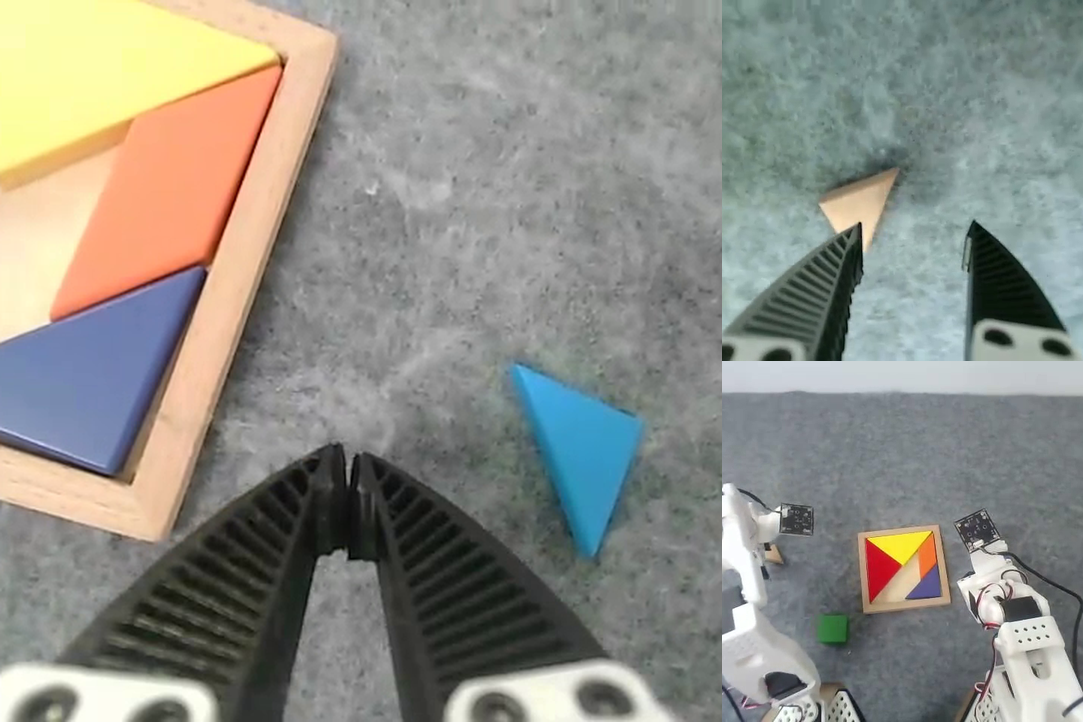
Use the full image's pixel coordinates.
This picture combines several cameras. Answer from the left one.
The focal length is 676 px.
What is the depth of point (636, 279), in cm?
17.3
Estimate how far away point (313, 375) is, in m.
0.158
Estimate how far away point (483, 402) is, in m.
0.164
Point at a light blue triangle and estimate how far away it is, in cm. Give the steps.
Position in the image: (582, 445)
Edge pixels: (546, 463), (643, 425)
Size in the image = sqrt((643 - 546)^2 + (463 - 425)^2) = 104 px
True size: about 2.5 cm
Depth = focal length * true size / size in the image = 676 * 2.5 / 104 = 16.2 cm
